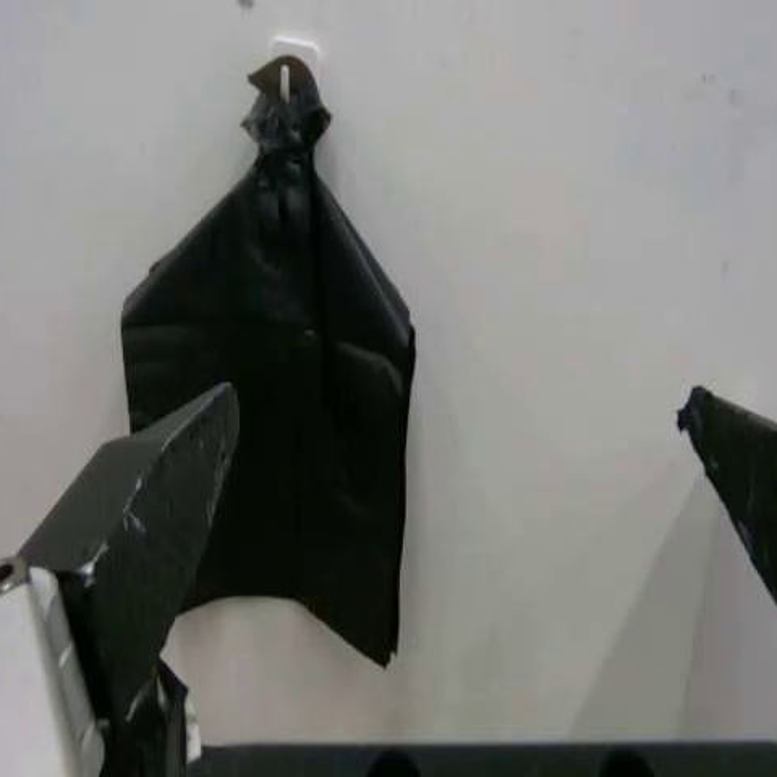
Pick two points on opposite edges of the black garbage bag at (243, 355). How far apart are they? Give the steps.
Real size ~ 27.2 cm
Endpoints: (123, 348), (412, 365)
Size in the image = sqrt((412 - 123)**2 + (365 - 348)**2) = 289 px
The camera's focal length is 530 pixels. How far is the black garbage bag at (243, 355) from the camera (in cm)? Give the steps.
Depth = focal length * real size / size in the image = 530 * 27.2 / 289 = 49.9 cm
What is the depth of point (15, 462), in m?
0.578
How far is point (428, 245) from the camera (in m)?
0.534
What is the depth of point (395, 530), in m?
0.500
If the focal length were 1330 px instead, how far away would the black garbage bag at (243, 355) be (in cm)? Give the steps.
Depth = focal length * real size / size in the image = 1330 * 27.2 / 289 = 125.2 cm
